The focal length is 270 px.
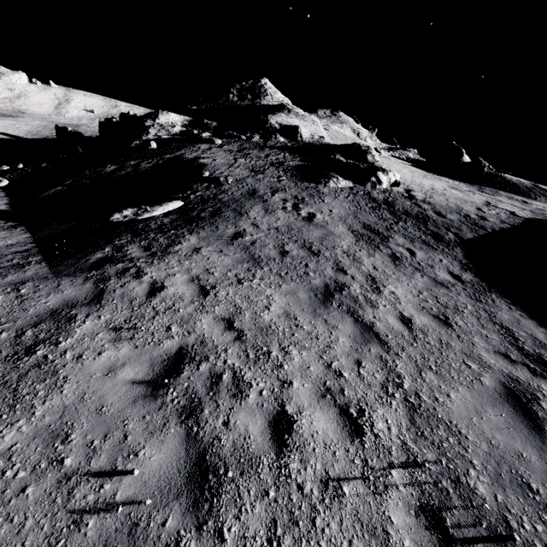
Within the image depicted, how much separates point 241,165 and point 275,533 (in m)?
19.3

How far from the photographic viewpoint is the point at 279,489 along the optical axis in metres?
3.12

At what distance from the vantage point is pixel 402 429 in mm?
4035

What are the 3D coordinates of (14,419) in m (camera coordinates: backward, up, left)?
(-3.45, -1.84, 3.27)

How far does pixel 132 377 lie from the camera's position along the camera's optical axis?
13.6 feet

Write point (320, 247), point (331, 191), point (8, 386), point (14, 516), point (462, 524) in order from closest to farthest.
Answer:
point (14, 516), point (462, 524), point (8, 386), point (320, 247), point (331, 191)

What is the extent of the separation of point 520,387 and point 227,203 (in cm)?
1146

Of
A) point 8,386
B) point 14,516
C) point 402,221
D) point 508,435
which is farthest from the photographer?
point 402,221

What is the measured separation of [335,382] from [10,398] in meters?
4.66

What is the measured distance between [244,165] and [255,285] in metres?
14.6

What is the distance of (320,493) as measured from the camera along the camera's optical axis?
3.15m

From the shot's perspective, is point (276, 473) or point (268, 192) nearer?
point (276, 473)

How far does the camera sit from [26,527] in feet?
8.55

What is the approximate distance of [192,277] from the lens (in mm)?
6945

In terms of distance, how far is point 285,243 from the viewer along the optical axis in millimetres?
9625

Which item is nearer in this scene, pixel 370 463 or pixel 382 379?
pixel 370 463

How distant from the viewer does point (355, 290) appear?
7336 millimetres

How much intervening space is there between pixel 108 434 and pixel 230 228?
769cm

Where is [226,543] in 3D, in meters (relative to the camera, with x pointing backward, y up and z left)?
(-2.66, -2.62, 0.46)

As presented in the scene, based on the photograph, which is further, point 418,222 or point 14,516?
point 418,222

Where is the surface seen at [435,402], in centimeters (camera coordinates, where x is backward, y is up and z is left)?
(-449, -211, -266)

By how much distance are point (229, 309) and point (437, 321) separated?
498 centimetres

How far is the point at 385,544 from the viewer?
2.86 m
